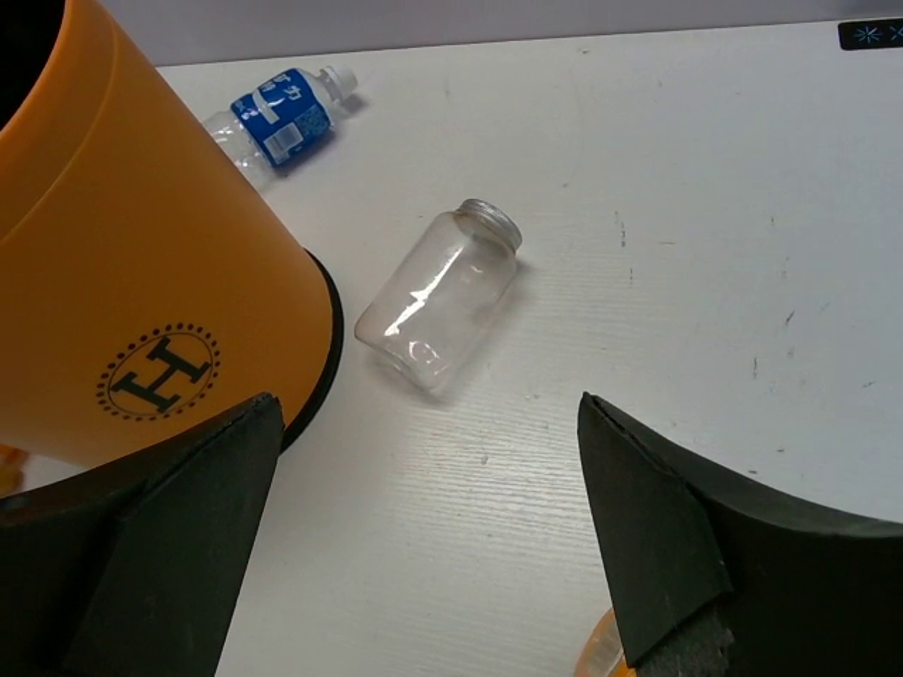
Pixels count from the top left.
Suppose the picture is spun 180°: on which side of the small bottle at (428,316) does the blue tag at (280,113) land, left or right?
Right
If the small bottle at (428,316) is dragged toward the blue tag at (280,113), which side of the small bottle at (428,316) trails, left or right?
Right
